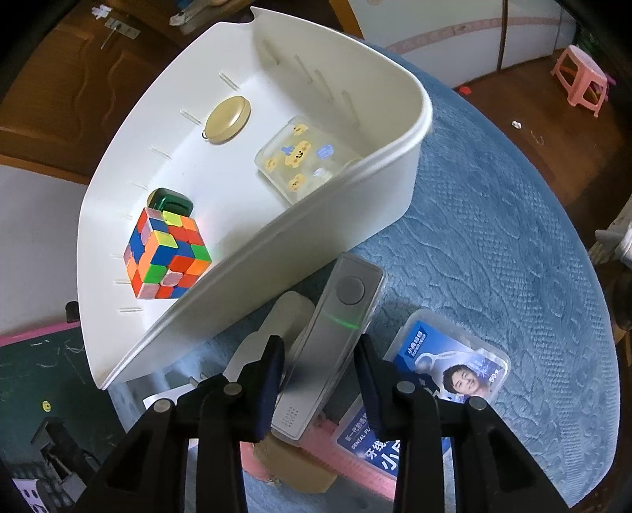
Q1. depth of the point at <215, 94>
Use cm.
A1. Estimated at 18.9 centimeters.

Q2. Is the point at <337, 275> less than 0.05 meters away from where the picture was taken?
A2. no

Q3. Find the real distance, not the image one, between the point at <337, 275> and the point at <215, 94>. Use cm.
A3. Roughly 24.4 centimeters in a straight line.

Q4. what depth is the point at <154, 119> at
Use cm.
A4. Approximately 17.4 centimeters.

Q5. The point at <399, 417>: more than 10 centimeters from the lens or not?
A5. no

